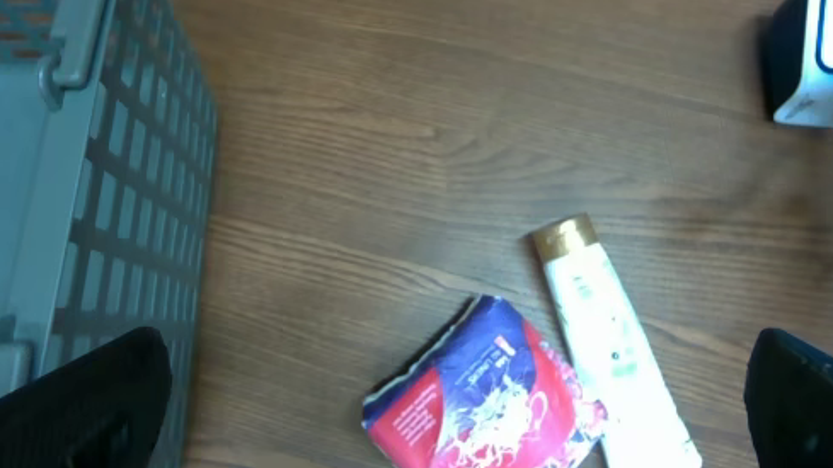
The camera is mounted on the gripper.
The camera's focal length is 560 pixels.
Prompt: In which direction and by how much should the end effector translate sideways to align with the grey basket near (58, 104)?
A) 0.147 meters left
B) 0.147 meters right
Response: A) 0.147 meters left

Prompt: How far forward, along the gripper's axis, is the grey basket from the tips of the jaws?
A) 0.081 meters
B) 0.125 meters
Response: B) 0.125 meters

